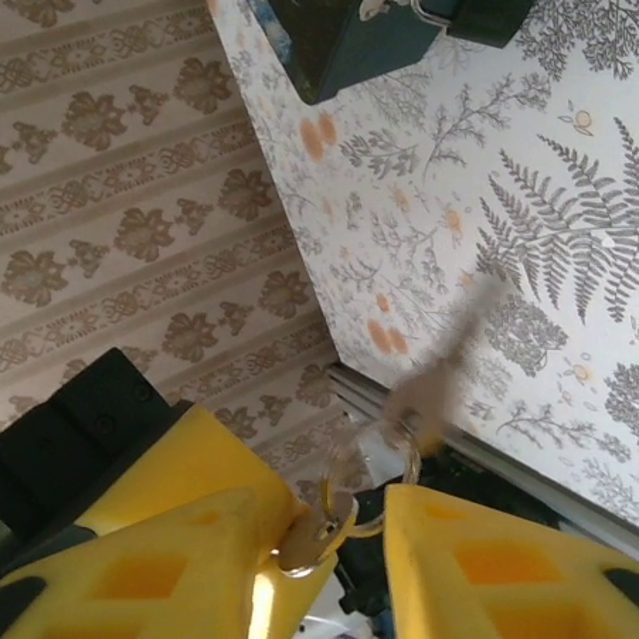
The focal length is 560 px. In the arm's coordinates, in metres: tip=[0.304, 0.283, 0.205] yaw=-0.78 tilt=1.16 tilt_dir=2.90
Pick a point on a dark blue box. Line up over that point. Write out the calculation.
Dark blue box: pixel (318, 23)
Where the gripper would land: right of the picture
Error right in the picture ≈ -0.202 m
Error up in the picture ≈ -0.032 m
Picture right, in the arm's axes = (cos(yaw), sin(yaw)) = (cos(-0.78), sin(-0.78)) = (0.711, -0.703)
Picture up, in the arm's axes = (-sin(yaw), cos(yaw)) = (0.703, 0.711)
Move = error right × picture right + error up × picture up = -0.202 × (0.711, -0.703) + (-0.032) × (0.703, 0.711) = (-0.166, 0.119) m
Goal = tip + move = (0.304, 0.283) + (-0.166, 0.119) = (0.138, 0.402) m
Length of the move = √((-0.166)² + 0.119²) = 0.204 m
Lined up before the move (within 0.02 m)? 0.204 ≥ 0.02, so no
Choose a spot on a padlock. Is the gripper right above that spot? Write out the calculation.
Padlock: pixel (478, 2)
Where the gripper would land: right of the picture
Error right in the picture ≈ -0.156 m
Error up in the picture ≈ -0.015 m
Picture right, in the arm's axes = (cos(yaw), sin(yaw)) = (cos(-0.78), sin(-0.78)) = (0.711, -0.703)
Picture up, in the arm's axes = (-sin(yaw), cos(yaw)) = (0.703, 0.711)
Move = error right × picture right + error up × picture up = -0.156 × (0.711, -0.703) + (-0.015) × (0.703, 0.711) = (-0.121, 0.099) m
Goal = tip + move = (0.304, 0.283) + (-0.121, 0.099) = (0.183, 0.382) m
Length of the move = √((-0.121)² + 0.099²) = 0.156 m
Lined up (within 0.02 m)? 0.156 ≥ 0.02, so no
